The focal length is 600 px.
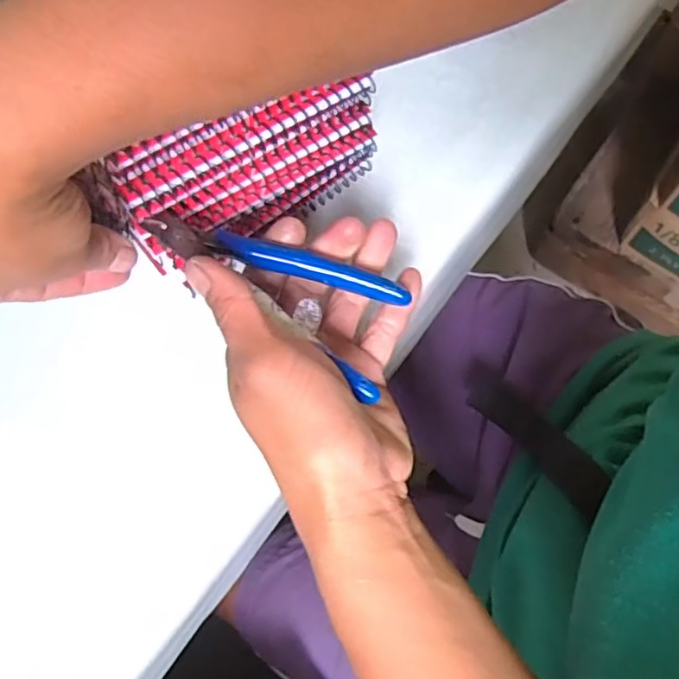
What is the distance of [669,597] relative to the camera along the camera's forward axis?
0.642 ft

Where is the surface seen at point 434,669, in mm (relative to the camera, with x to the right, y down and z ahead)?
(34, 118, 217)

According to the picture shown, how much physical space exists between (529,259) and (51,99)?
1251 millimetres

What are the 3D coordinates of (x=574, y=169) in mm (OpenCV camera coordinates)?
(457, -329, 1146)

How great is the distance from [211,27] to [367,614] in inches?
7.57

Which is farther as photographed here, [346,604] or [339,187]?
[339,187]

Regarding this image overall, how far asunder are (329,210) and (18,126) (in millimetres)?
212

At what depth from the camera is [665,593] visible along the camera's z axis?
19.7 cm

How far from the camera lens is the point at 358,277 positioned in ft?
0.90

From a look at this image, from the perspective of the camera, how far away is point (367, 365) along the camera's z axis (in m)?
0.28

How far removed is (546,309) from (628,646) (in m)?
0.31

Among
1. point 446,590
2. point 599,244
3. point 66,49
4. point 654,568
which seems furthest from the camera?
point 599,244

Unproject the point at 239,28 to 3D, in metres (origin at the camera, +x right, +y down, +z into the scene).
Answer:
(-0.025, -0.078, 0.152)

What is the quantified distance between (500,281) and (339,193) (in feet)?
0.72

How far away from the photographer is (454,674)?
0.22 m

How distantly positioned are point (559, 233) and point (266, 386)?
1.06m

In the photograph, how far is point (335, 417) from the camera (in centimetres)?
21.3

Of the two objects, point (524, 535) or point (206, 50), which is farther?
point (524, 535)

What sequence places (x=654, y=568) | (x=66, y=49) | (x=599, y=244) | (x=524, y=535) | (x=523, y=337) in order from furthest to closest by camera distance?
(x=599, y=244)
(x=523, y=337)
(x=524, y=535)
(x=654, y=568)
(x=66, y=49)

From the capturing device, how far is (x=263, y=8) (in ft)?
0.49

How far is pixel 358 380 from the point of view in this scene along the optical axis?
0.781ft

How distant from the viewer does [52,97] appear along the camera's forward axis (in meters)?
0.15

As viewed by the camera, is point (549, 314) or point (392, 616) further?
point (549, 314)
